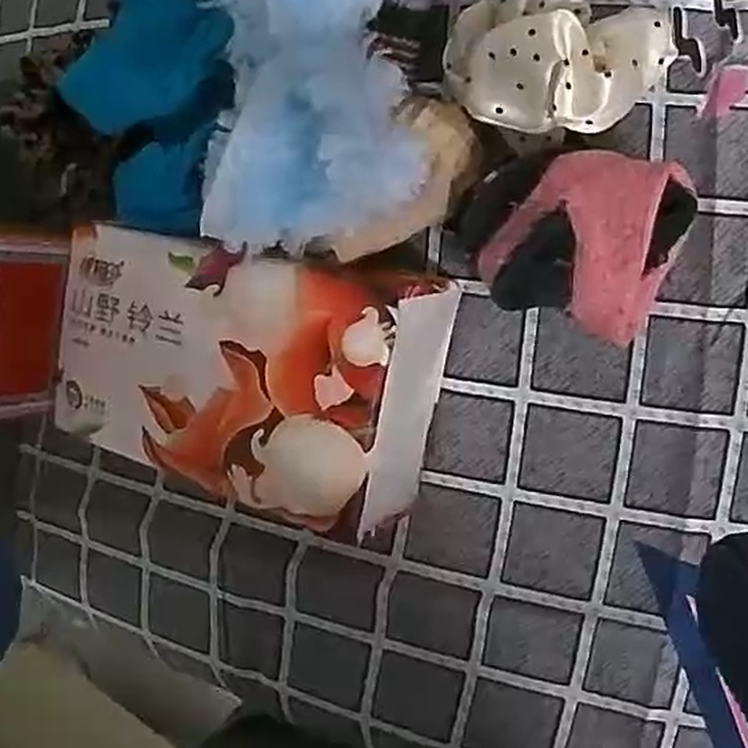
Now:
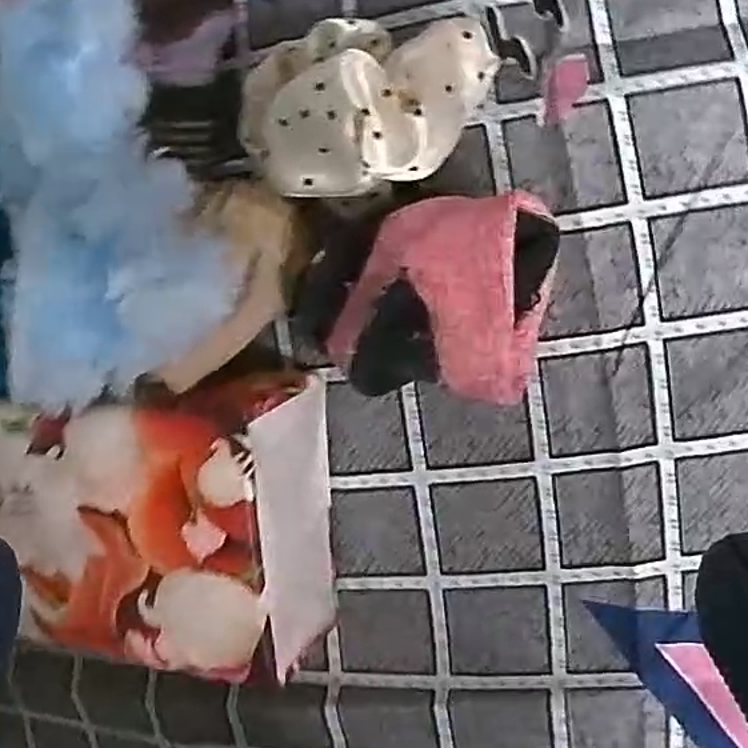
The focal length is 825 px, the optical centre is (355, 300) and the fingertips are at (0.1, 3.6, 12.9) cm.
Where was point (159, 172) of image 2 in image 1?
[380, 69]
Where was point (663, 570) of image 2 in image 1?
[710, 529]
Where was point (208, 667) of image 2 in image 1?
[297, 511]
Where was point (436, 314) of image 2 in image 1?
[581, 248]
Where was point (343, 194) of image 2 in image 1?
[524, 129]
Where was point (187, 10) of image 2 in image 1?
out of view
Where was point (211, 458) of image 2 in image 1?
[359, 321]
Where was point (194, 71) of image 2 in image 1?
out of view
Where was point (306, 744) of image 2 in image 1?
[349, 619]
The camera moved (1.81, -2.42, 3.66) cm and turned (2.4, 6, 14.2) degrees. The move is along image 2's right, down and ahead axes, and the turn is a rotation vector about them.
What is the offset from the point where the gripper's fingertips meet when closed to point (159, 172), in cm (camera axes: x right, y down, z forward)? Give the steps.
Same point in image 1: (380, 69)
Lens distortion: small
Without the rotation = (380, 69) rotated by (-2.4, -6, -14.2) degrees = (242, 116)
Parallax in x = 242 - 159 = 83 px
Pixels from centre = 242 - 355 = -113 px
Depth = (focal length × move right - pixels from centre × move ahead) / parallax = (825 × 1.81 - (-113) × 3.66) / 83 = (1493.25 - (-413.58)) / 83 = 1906.83 / 83 = 23.0 cm
Right of the camera ≈ -5.6 cm
Down from the camera ≈ -3.6 cm
From the fingertips = (right, down, depth) - fingertips = (-5.6, -3.6, 23.0) - (0.1, 3.6, 12.9) = (-5.7, -7.2, 10.1) cm
Between the fingers? no
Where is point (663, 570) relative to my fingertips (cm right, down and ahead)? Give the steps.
Same point in image 1: (710, 529)
Lens distortion: too large to triangulate
Estimated depth ≈ 24.8 cm
Right of the camera ≈ 10.1 cm
Down from the camera ≈ 8.9 cm
From the fingertips = (right, down, depth) - fingertips = (10.1, 8.9, 24.8) - (0.1, 3.6, 12.9) = (10.0, 5.3, 11.9) cm
Between the fingers? no
